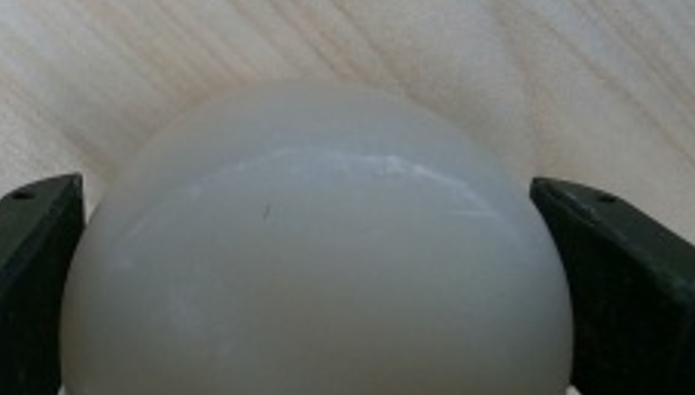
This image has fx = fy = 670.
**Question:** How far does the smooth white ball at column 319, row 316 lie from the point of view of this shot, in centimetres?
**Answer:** 7.7 centimetres

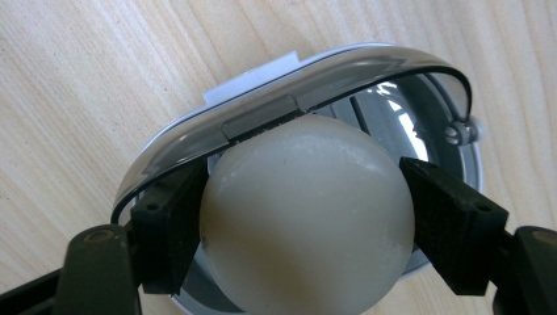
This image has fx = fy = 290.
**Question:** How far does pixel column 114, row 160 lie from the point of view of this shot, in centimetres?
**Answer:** 14.3 centimetres

